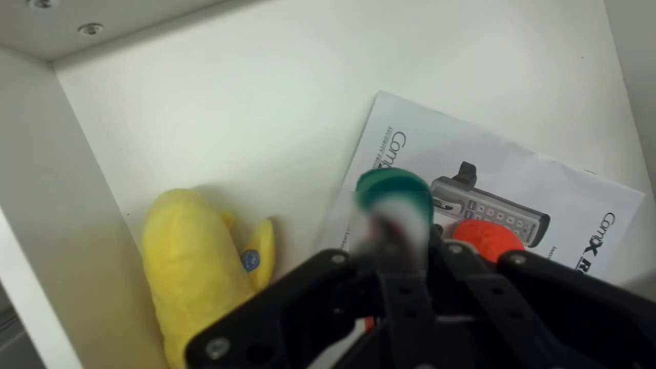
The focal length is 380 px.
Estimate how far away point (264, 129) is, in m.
0.25
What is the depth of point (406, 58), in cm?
25.1
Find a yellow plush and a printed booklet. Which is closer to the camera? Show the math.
Yellow plush: at (189, 255), depth ≈ 19.3 cm
Printed booklet: at (579, 200), depth ≈ 27.2 cm
Comparison: 19.3 < 27.2
Answer: yellow plush
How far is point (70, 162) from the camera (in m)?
0.21
